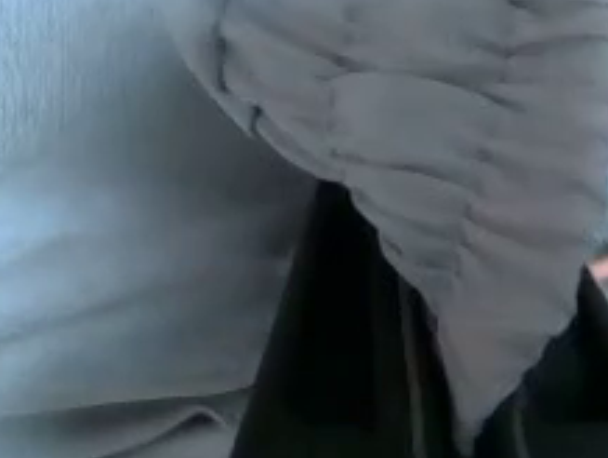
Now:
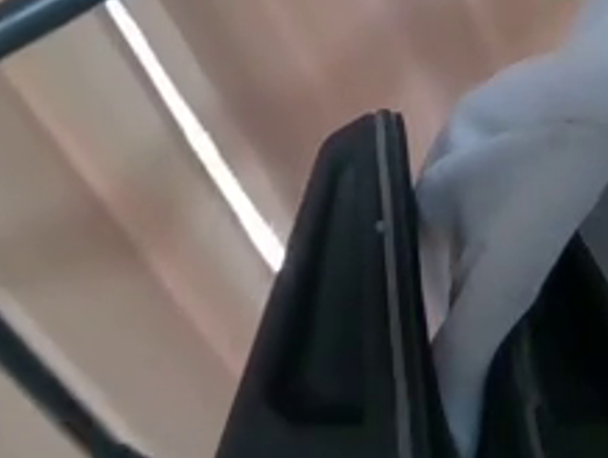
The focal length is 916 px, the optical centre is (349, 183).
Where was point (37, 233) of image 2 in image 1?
out of view
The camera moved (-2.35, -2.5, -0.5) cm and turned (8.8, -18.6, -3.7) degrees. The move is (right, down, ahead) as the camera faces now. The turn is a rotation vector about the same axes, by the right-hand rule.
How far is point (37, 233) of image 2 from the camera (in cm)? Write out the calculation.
Match in image 1: out of view, so can't triangulate
Estimated depth ≈ 78.7 cm
